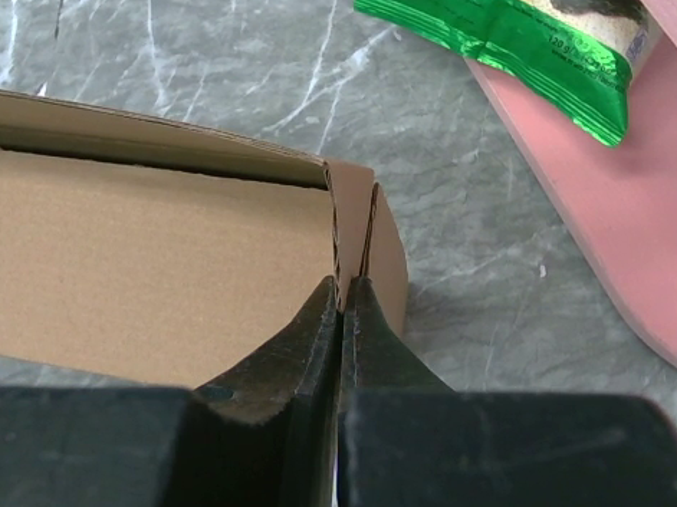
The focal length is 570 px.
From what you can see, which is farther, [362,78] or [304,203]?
[362,78]

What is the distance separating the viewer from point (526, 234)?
0.333m

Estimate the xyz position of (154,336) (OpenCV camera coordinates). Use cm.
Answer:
(-5.0, 2.3, 15.8)

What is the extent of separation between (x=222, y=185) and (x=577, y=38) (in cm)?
19.4

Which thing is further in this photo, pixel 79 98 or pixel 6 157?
pixel 79 98

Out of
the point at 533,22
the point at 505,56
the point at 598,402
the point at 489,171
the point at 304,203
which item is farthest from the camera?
the point at 489,171

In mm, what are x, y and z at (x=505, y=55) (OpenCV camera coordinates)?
(92, -109, 301)

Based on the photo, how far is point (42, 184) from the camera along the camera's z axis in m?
0.173

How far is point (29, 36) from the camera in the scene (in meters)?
0.428

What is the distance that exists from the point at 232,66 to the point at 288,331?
12.96 inches

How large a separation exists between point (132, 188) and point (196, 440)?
0.146 m

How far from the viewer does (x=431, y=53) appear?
1.226 feet

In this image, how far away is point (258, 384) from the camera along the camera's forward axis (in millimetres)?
82

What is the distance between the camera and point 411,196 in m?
0.350

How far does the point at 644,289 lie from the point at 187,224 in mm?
241

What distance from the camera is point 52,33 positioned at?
16.73 inches

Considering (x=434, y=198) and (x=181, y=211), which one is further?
(x=434, y=198)

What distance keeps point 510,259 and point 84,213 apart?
0.240 m

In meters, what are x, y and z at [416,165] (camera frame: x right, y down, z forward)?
(0.049, -0.056, 0.355)

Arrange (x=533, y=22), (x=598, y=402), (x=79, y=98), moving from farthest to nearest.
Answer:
(x=79, y=98)
(x=533, y=22)
(x=598, y=402)

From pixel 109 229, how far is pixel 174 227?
0.063 feet

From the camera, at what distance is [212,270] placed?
162 millimetres

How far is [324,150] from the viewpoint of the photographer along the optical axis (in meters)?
0.367
